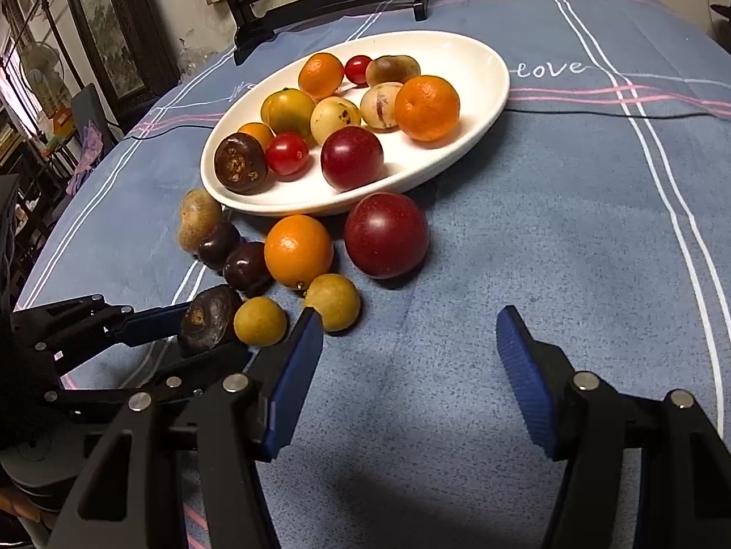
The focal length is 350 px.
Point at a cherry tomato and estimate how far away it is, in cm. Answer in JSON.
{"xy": [288, 152], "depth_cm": 22.8}
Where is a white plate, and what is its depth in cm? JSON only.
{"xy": [477, 72], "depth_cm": 26.7}
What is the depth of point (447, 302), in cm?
16.0
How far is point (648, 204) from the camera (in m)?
0.172
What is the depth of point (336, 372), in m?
0.147
